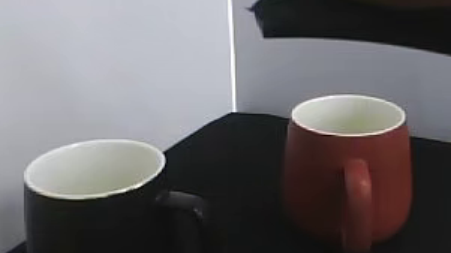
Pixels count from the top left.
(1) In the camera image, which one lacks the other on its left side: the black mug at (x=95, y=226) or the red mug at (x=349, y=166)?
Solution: the black mug
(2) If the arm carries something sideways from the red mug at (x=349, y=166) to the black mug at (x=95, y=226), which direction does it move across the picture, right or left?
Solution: left
